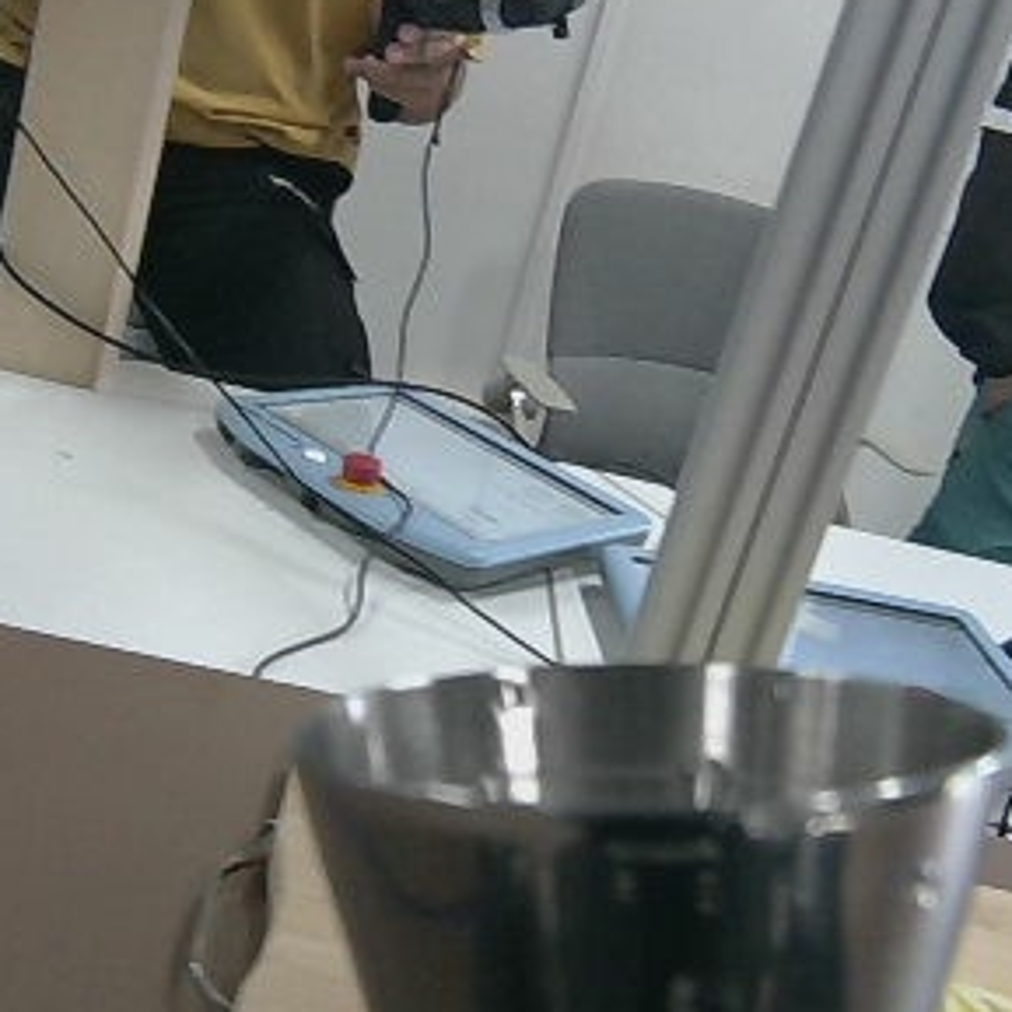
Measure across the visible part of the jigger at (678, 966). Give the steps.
Physical size ≈ 7.2 cm
Opposite edges: (358, 966), (947, 966)
Size in pixels = 947 - 358 = 589 px
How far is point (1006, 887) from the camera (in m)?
0.716
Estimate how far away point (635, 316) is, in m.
2.274
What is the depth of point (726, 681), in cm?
27.8
